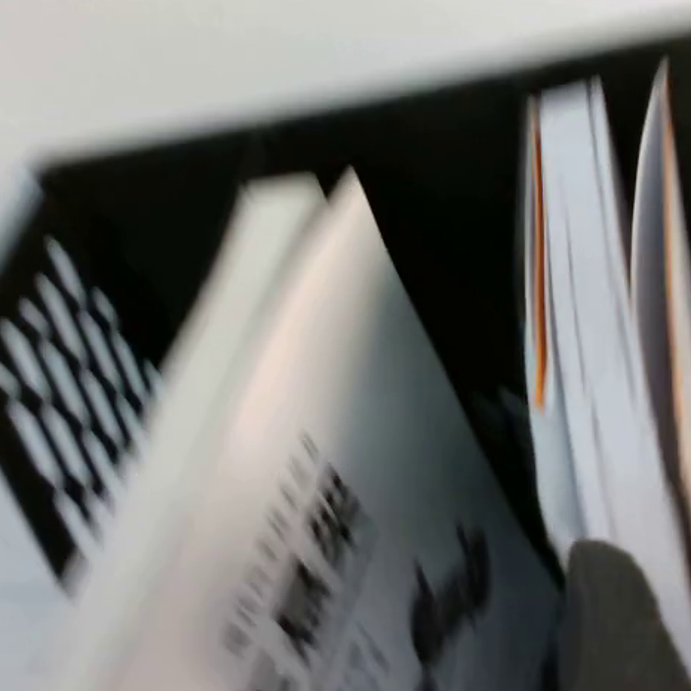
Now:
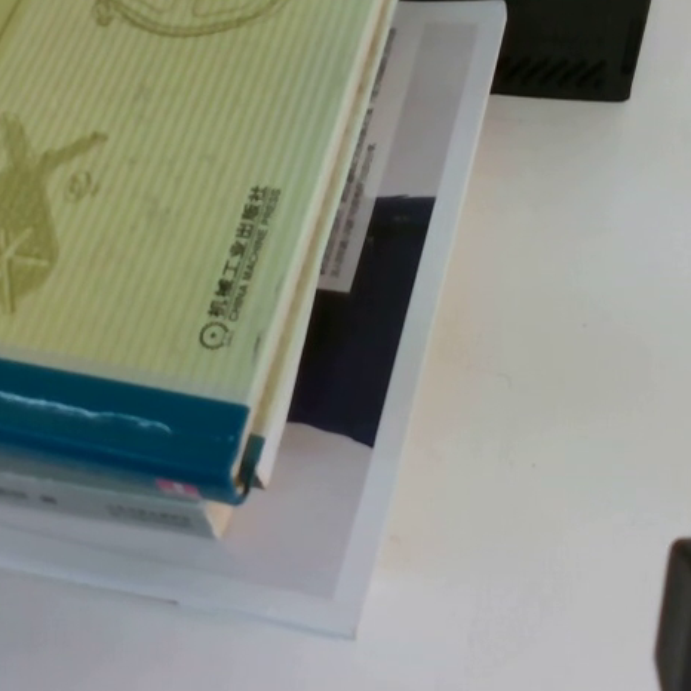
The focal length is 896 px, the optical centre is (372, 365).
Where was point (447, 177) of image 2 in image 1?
out of view
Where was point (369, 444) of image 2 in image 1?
out of view
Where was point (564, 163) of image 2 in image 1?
out of view
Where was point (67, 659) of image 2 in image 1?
out of view
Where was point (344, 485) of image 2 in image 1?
out of view
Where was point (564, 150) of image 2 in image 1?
out of view
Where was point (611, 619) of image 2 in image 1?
out of view
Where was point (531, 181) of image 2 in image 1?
out of view
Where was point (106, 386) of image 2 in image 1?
out of view
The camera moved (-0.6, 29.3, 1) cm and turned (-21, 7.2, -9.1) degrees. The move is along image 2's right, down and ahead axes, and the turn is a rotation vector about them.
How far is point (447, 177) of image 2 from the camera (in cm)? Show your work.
In image 1: out of view, so can't triangulate
Depth by eye ≈ 28.6 cm
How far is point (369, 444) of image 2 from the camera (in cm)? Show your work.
In image 1: out of view, so can't triangulate
Depth by eye ≈ 25.2 cm
